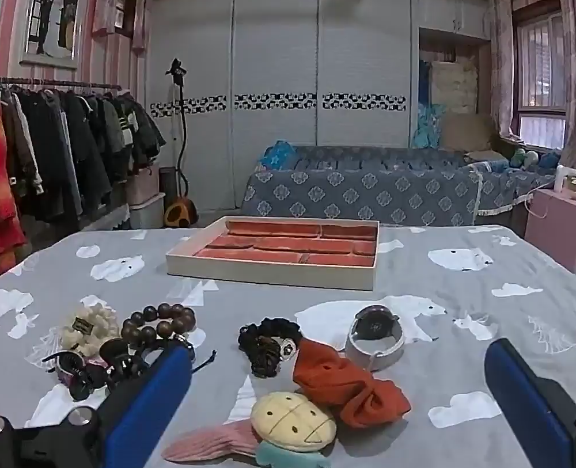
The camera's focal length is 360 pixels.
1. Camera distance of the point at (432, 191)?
about 5.9ft
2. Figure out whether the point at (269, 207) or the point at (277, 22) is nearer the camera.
the point at (269, 207)
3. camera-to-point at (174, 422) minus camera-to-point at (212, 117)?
about -11.2ft
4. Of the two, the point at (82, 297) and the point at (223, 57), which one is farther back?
the point at (223, 57)
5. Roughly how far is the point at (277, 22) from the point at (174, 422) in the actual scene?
about 12.8ft
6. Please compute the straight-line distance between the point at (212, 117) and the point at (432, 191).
about 8.8ft
